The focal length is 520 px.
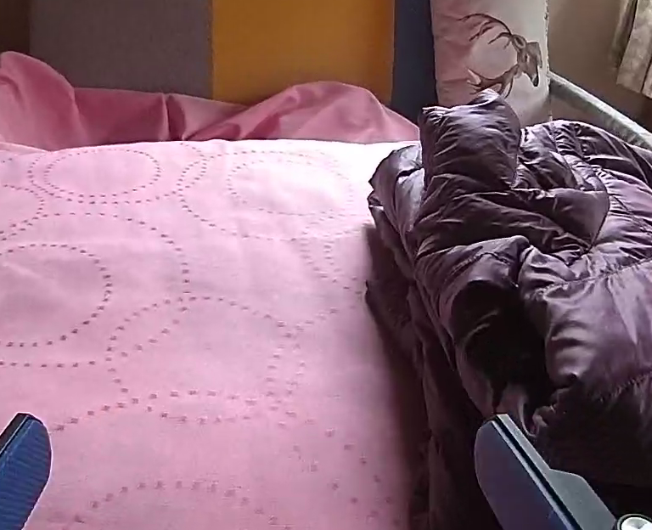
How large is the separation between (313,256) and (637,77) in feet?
5.358

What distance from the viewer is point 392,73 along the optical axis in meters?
1.095

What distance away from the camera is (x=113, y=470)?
0.201m

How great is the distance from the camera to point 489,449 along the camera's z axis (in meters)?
0.111

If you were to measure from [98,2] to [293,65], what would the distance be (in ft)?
1.397

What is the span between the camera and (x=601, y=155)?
30.7 centimetres

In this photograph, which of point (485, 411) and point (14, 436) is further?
point (485, 411)

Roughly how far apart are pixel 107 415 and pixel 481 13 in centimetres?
105.5

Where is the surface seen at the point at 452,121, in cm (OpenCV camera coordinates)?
(6.5, -7.3, 25.5)

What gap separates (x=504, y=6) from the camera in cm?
98.3

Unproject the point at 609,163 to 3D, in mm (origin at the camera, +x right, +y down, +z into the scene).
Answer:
(186, -66, 303)

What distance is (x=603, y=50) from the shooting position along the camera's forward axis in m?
1.526

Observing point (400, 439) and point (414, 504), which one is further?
point (400, 439)

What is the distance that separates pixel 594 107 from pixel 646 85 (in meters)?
0.671

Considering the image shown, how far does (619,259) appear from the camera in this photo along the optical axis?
0.635 feet

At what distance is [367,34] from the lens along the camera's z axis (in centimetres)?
104.9

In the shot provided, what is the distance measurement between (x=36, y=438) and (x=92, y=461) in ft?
0.385

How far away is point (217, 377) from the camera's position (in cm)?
26.0

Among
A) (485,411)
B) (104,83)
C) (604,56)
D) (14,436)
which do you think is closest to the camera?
(14,436)

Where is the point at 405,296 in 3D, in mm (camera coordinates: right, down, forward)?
(46, 18, 302)

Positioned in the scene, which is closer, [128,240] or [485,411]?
[485,411]

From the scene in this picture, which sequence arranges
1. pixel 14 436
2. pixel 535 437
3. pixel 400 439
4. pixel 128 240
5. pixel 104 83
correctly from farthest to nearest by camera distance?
pixel 104 83
pixel 128 240
pixel 400 439
pixel 535 437
pixel 14 436

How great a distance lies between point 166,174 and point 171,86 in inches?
25.32
